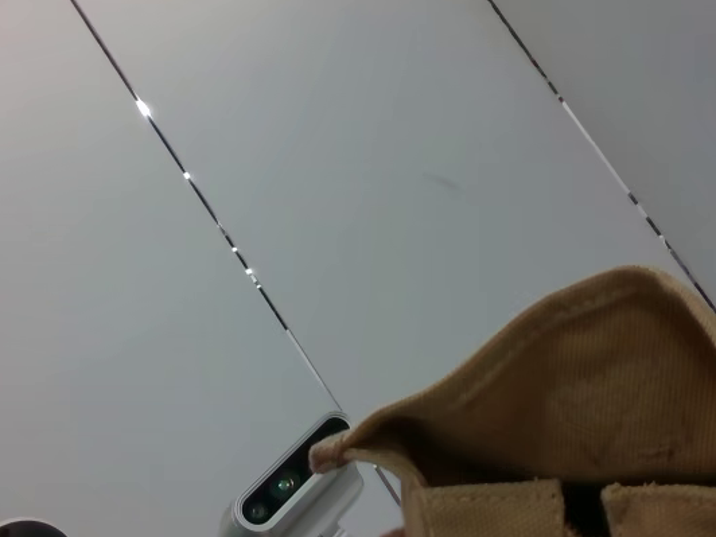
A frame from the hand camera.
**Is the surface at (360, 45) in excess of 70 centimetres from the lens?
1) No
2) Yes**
2

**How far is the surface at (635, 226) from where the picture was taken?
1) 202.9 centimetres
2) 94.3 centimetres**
2

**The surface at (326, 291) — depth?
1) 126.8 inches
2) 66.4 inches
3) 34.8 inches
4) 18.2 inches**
3

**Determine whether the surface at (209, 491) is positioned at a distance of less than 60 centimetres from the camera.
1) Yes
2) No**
2

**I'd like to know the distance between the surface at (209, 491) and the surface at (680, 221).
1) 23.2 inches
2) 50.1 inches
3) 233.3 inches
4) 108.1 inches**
1

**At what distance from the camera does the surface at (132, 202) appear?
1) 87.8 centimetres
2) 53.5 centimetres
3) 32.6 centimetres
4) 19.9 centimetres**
1

